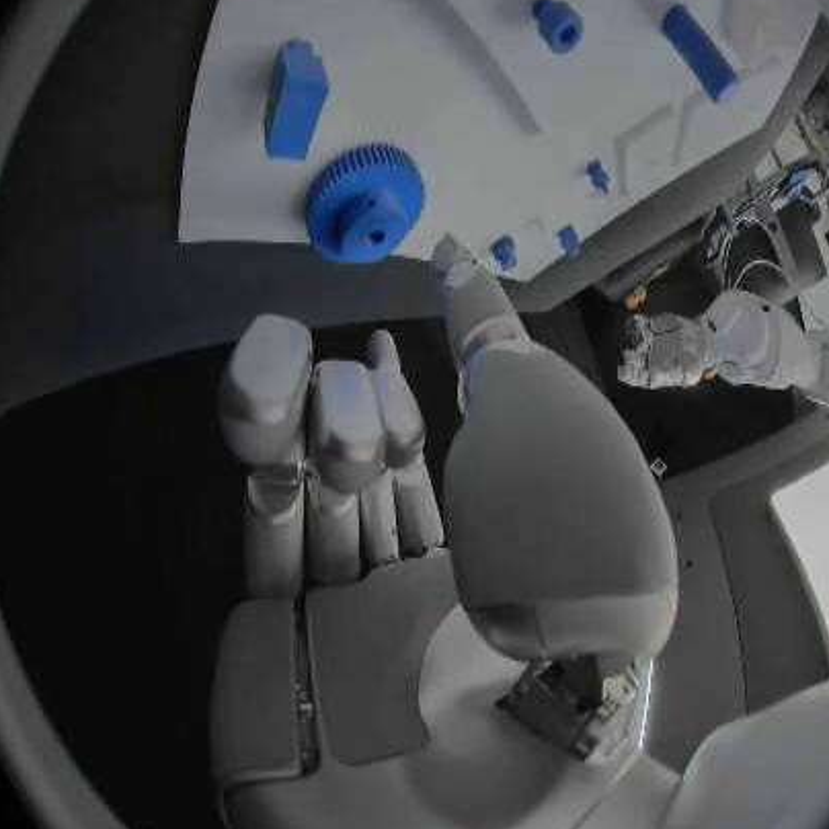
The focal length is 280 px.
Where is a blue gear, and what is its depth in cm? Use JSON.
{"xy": [366, 200], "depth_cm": 10.7}
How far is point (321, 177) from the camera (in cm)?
10.1
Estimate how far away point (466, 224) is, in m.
0.192
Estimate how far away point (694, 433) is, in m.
2.150
